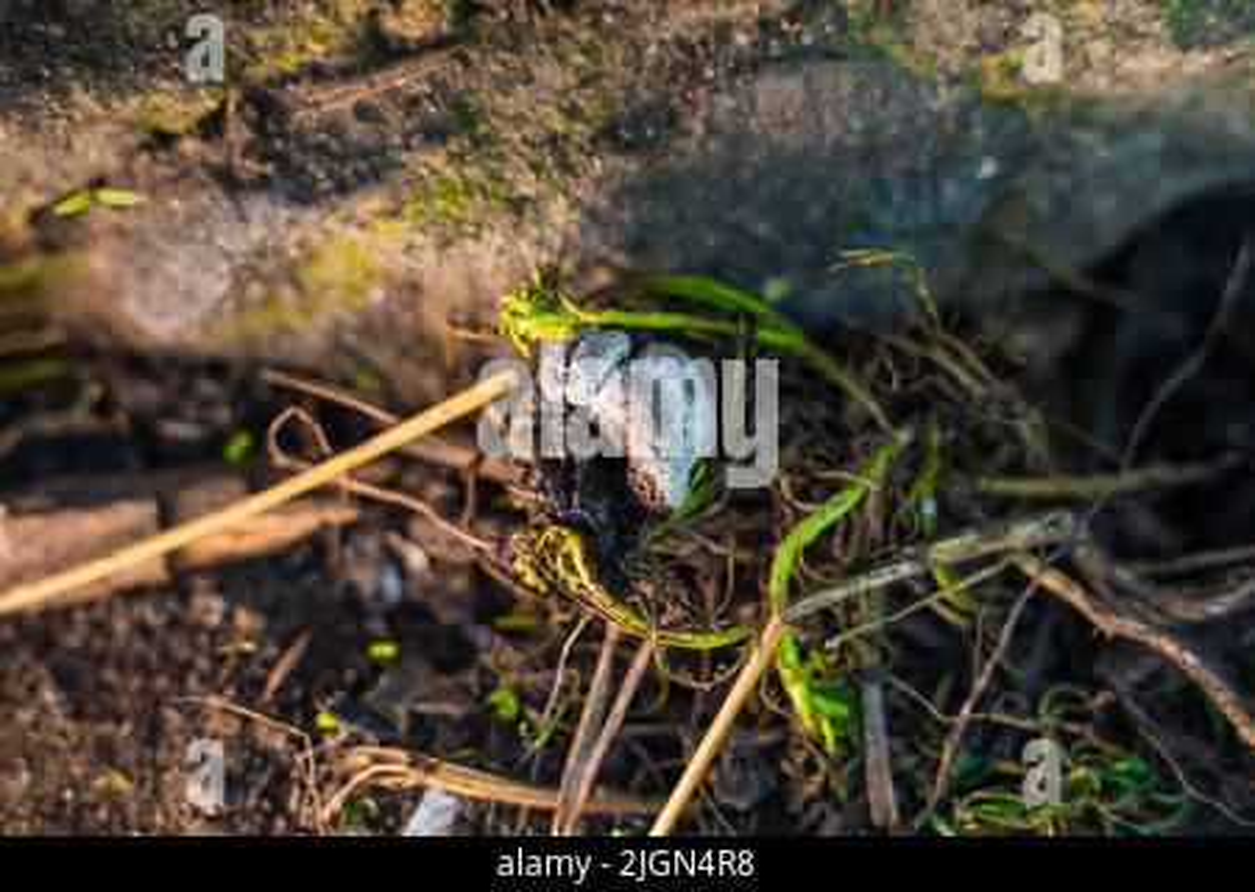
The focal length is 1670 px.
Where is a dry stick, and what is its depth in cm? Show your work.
Location: (464, 784)
Opposite edges: (347, 762), (656, 806)
Apparent span = √((656 − 347)² + (806 − 762)²) = 312 px
Physical span ≈ 6.0 cm
Depth = focal length × physical span ÷ apparent span = 1670 × 6.0 ÷ 312 = 32.1 cm
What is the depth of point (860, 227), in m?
0.34
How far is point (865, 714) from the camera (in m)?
0.33
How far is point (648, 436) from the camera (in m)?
0.30
